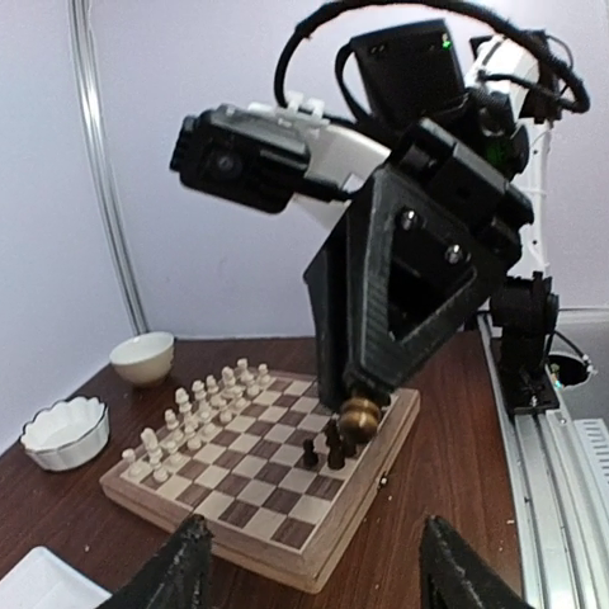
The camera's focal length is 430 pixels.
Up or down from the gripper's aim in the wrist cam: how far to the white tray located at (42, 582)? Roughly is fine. Down 261 millimeters
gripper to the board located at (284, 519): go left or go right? Left
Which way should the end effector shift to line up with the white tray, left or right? Left
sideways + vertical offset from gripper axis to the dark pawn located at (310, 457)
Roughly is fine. Left 6 millimeters, down 215 millimeters
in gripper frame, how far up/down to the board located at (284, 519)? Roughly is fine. Down 224 millimeters
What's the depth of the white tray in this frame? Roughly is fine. 293 millimeters
